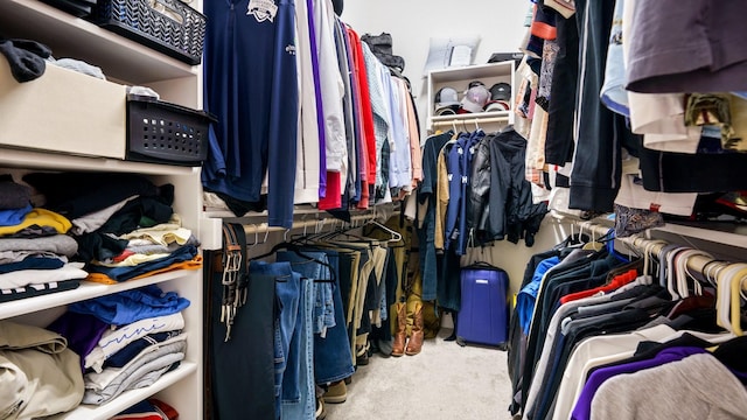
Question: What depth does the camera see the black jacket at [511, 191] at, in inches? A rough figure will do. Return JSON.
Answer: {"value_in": 119}

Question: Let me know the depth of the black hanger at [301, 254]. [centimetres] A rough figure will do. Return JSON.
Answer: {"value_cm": 197}

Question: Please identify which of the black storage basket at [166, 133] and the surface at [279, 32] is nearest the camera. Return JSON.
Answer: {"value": "black storage basket at [166, 133]"}

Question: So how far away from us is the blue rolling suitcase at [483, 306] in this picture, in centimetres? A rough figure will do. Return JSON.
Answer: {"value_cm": 311}

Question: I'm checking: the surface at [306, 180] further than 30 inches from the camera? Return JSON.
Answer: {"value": true}

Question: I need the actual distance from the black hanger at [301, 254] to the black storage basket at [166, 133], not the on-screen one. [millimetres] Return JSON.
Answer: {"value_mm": 868}

